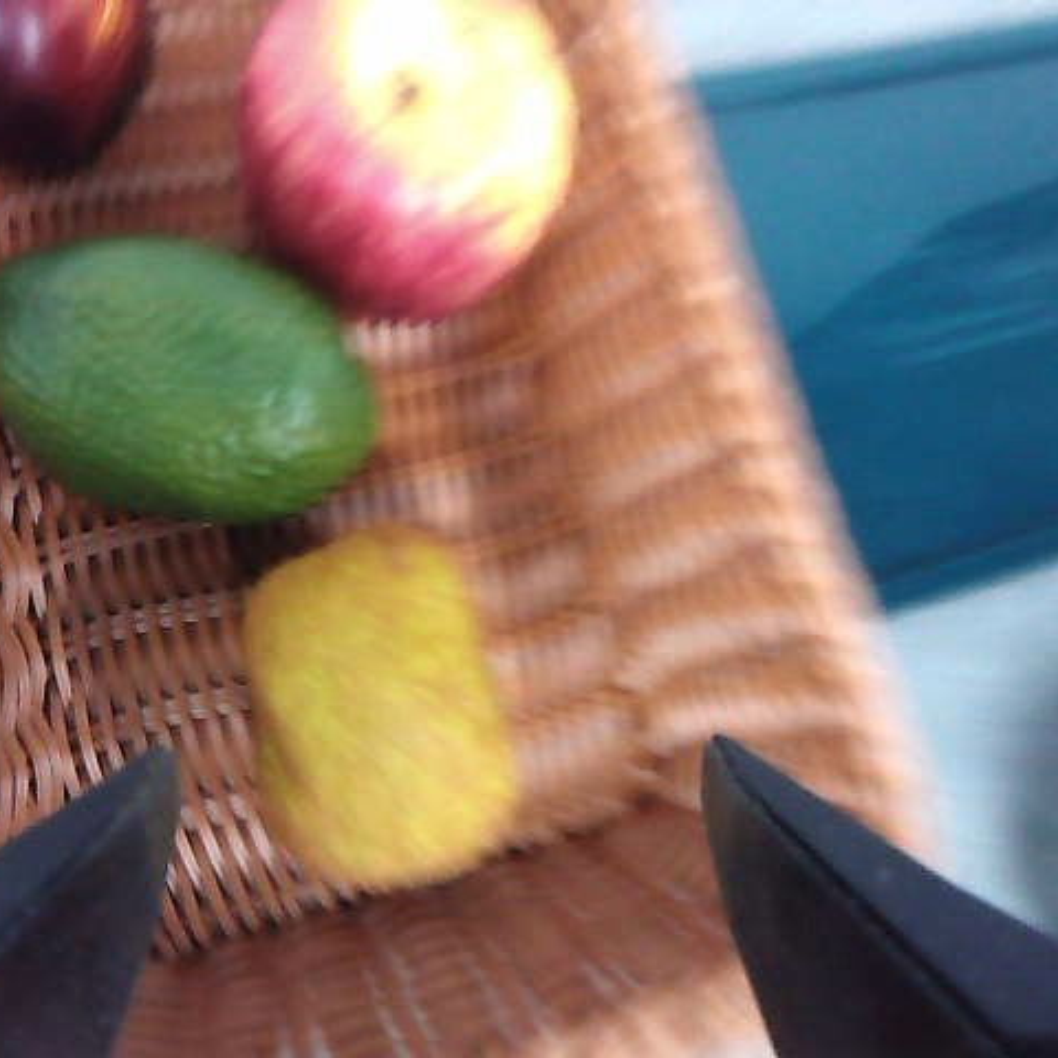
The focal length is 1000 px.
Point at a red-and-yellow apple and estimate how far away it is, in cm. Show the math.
Pixel: (408, 135)
Edges: (243, 160), (571, 160)
Apparent span = 571 - 243 = 328 px
Physical span ≈ 6.6 cm
Depth = focal length * physical span / apparent span = 1000 * 6.6 / 328 = 20.1 cm
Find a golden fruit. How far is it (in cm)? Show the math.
Pixel: (378, 706)
Edges: (326, 544), (419, 885)
Apparent span = sqrt((419 - 326)^2 + (885 - 544)^2) = 353 px
Physical span ≈ 6.7 cm
Depth = focal length * physical span / apparent span = 1000 * 6.7 / 353 = 19.0 cm
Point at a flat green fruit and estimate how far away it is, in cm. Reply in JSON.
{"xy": [166, 375], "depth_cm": 19.0}
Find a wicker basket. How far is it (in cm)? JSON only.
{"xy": [607, 508], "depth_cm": 24.0}
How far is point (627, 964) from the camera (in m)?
0.19
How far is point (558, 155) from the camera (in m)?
0.20
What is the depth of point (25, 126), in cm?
20.8
